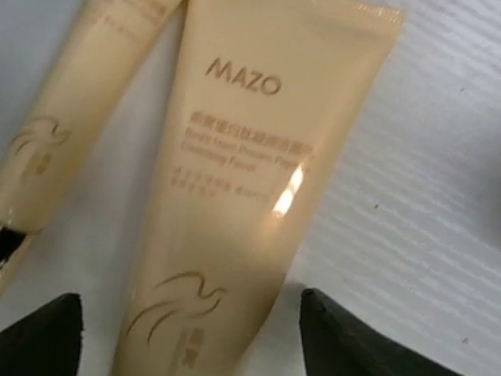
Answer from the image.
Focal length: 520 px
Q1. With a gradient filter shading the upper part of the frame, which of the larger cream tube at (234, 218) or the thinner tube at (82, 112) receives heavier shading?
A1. The thinner tube.

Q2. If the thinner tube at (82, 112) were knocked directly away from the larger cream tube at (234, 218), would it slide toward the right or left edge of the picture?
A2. Left.

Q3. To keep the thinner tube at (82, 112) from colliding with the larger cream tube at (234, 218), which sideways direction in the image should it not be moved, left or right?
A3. Right.

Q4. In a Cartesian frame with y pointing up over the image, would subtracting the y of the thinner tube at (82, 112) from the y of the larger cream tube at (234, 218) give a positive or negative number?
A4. Negative.

